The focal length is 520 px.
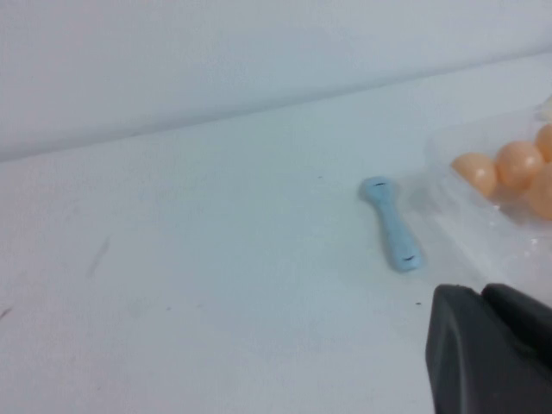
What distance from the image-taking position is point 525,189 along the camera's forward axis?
0.463 m

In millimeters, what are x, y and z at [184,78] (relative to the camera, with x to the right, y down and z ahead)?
(-127, -180, 712)

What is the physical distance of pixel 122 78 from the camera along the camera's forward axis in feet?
2.284

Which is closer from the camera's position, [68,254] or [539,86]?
[68,254]

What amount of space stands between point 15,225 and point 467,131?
520mm

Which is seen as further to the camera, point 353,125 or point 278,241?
point 353,125

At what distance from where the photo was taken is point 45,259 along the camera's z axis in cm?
56.1

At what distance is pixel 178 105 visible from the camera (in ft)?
2.411

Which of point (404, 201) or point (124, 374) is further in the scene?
point (404, 201)

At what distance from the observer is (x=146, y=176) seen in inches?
26.65

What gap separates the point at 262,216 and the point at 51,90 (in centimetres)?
35.3

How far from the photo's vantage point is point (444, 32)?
29.27 inches

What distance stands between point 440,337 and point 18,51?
686 mm

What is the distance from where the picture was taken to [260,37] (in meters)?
0.697

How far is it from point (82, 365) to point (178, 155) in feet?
1.149

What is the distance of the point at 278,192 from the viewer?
58.0 cm

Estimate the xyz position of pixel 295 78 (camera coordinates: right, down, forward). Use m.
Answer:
(0.025, -0.189, 0.743)
